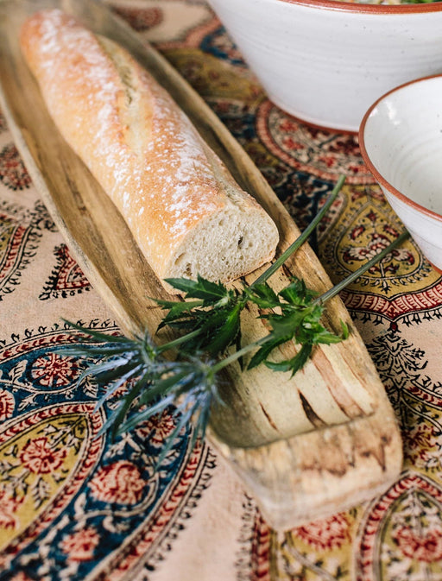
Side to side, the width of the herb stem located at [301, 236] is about 0.5 centimetres.
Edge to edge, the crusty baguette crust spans 7.3 centimetres.
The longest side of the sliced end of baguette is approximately 7.3 centimetres.
